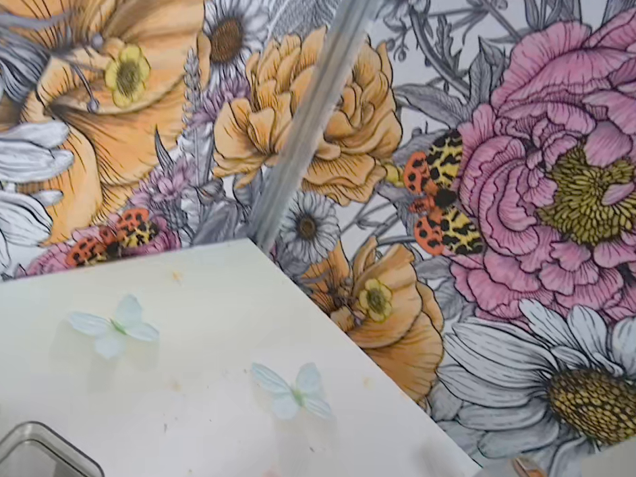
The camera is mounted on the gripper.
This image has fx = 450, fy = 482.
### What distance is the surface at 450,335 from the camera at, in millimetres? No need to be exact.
The surface at 450,335 has a depth from the camera of 719 mm.

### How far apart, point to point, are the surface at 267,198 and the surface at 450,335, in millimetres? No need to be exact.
The actual distance between the surface at 267,198 and the surface at 450,335 is close to 364 mm.

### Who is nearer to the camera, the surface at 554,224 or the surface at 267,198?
Of the surface at 554,224 and the surface at 267,198, the lower depth value goes to the surface at 554,224.

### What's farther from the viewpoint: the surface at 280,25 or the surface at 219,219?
When the surface at 280,25 and the surface at 219,219 are compared by camera distance, the farther is the surface at 219,219.

